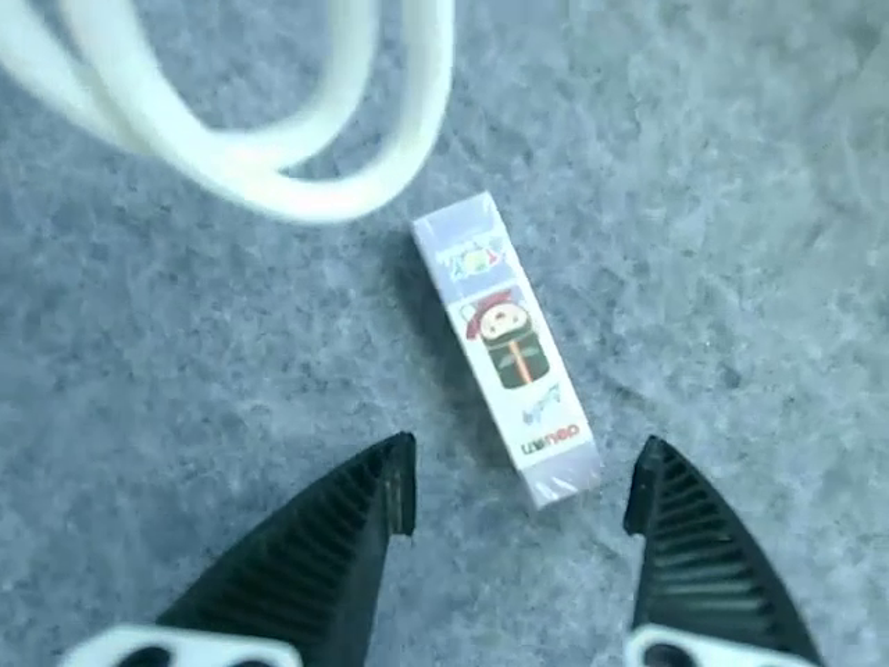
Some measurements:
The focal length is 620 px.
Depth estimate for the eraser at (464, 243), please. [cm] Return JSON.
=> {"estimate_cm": 11.8}
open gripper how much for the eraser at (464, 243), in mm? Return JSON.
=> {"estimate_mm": 16}
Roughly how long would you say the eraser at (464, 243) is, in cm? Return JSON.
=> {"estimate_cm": 6.0}
